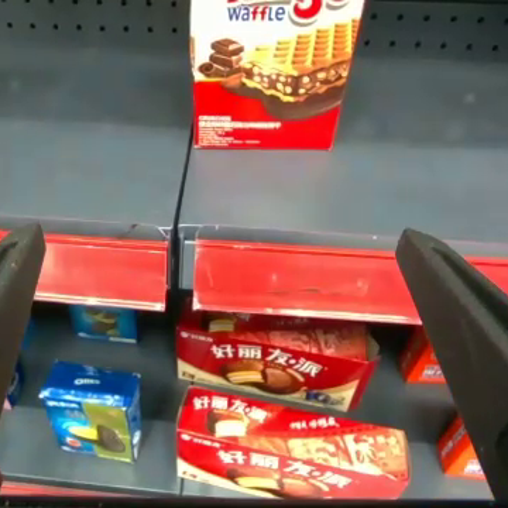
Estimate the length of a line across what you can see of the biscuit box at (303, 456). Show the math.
Actual size: about 21.9 cm
Edge pixels: (177, 430), (408, 479)
Apparent size = sqrt((408 - 177)^2 + (479 - 430)^2) = 236 px
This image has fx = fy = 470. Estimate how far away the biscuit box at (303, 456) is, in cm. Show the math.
Depth = focal length * actual size / apparent size = 470 * 21.9 / 236 = 43.6 cm
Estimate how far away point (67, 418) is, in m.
0.49
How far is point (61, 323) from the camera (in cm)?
65.8
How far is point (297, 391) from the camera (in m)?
0.57
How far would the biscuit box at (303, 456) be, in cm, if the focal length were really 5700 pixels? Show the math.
Depth = focal length * actual size / apparent size = 5700 * 21.9 / 236 = 528.9 cm
